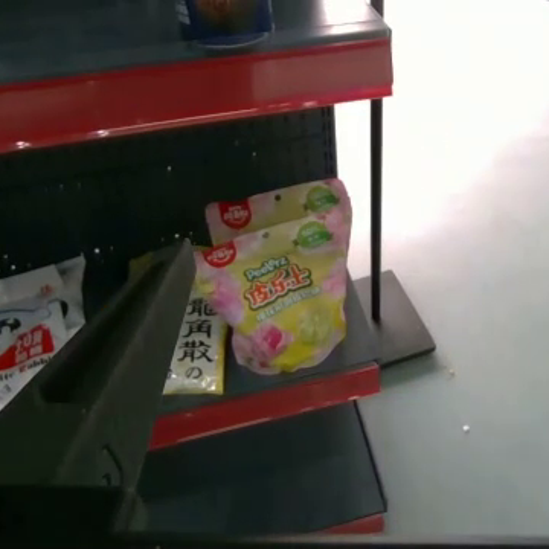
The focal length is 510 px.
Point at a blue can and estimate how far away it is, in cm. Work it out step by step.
Pixel: (247, 25)
Edge pixels: (180, 23), (272, 23)
Apparent size = 272 - 180 = 92 px
Real size ≈ 6.1 cm
Distance from the camera = focal length × real size / apparent size = 510 × 6.1 / 92 = 33.8 cm
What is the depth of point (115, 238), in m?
0.799
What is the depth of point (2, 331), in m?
0.651
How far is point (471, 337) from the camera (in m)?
1.397
